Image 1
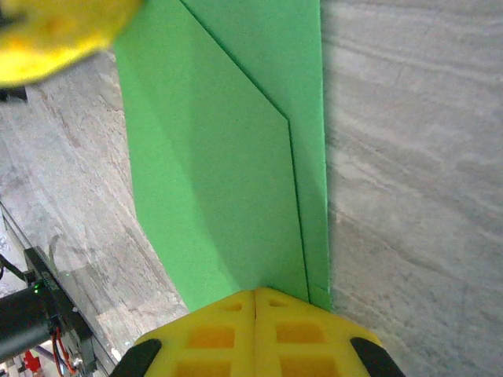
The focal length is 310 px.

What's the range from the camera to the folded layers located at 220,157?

The distance from the camera to the folded layers located at 220,157 comes out to 9.1cm.

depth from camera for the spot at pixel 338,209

The picture puts the spot at pixel 338,209 at a depth of 6.9cm.

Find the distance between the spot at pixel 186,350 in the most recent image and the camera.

The distance between the lens and the spot at pixel 186,350 in the most recent image is 6.0cm.

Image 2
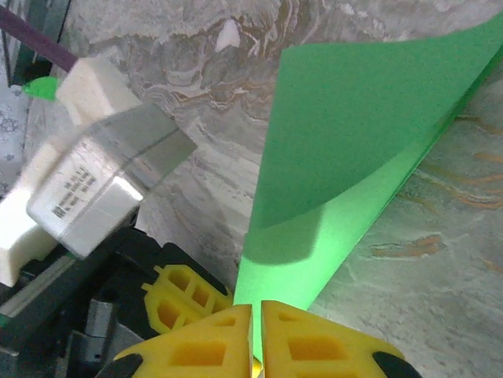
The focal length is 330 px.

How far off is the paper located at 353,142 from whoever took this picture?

The range from the camera to the paper located at 353,142 is 10.7cm.

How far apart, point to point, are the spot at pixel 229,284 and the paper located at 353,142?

The direct distance between the spot at pixel 229,284 and the paper located at 353,142 works out to 10.2cm.

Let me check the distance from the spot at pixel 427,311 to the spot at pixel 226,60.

The Euclidean distance from the spot at pixel 427,311 to the spot at pixel 226,60 measures 15.8cm.

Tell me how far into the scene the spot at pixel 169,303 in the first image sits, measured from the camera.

The range from the camera to the spot at pixel 169,303 in the first image is 14.3cm.

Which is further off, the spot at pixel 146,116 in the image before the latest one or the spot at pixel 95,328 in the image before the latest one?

Between the spot at pixel 95,328 in the image before the latest one and the spot at pixel 146,116 in the image before the latest one, the one that lies farther from the camera is the spot at pixel 95,328 in the image before the latest one.

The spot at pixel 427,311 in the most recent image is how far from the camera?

The picture puts the spot at pixel 427,311 in the most recent image at a depth of 10.4cm.

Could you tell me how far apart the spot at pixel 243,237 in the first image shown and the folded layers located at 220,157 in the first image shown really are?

The real-world distance between the spot at pixel 243,237 in the first image shown and the folded layers located at 220,157 in the first image shown is approximately 2.5cm.

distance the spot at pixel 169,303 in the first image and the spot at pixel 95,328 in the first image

The distance of the spot at pixel 169,303 in the first image from the spot at pixel 95,328 in the first image is about 16.7cm.

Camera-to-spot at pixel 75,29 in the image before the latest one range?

Along the camera's viewing axis, the spot at pixel 75,29 in the image before the latest one is 9.5cm out.

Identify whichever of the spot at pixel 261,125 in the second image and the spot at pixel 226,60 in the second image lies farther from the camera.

Of the spot at pixel 261,125 in the second image and the spot at pixel 226,60 in the second image, the more distant from the viewpoint is the spot at pixel 226,60 in the second image.

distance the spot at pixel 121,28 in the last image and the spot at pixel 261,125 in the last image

The Euclidean distance from the spot at pixel 121,28 in the last image to the spot at pixel 261,125 in the last image measures 22.1cm.

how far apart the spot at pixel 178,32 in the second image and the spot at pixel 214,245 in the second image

The spot at pixel 178,32 in the second image and the spot at pixel 214,245 in the second image are 15.1cm apart.

